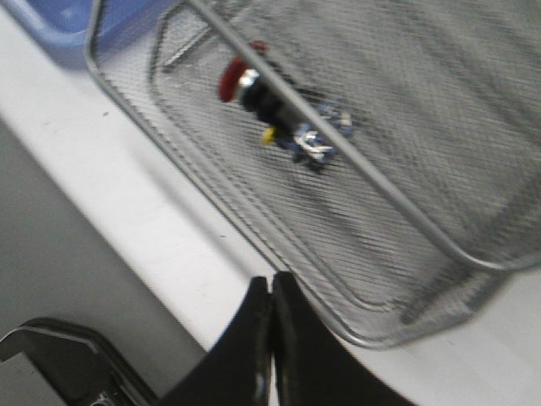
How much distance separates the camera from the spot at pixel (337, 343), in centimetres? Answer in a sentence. Its depth is about 8 centimeters.
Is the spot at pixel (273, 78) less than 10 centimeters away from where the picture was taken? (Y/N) N
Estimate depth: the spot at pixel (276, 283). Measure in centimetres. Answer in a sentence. I'd say 11 centimeters.
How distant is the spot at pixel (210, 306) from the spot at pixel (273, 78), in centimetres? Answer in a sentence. I'd say 19 centimeters.
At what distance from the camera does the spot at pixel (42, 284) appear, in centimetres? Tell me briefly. Roughly 101 centimeters from the viewpoint.
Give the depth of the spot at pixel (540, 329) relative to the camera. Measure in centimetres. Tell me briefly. 32 centimeters, roughly.
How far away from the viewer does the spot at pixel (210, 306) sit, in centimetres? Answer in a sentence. The camera is 31 centimeters from the spot at pixel (210, 306).
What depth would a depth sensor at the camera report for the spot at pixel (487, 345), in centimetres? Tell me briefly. 32 centimeters.
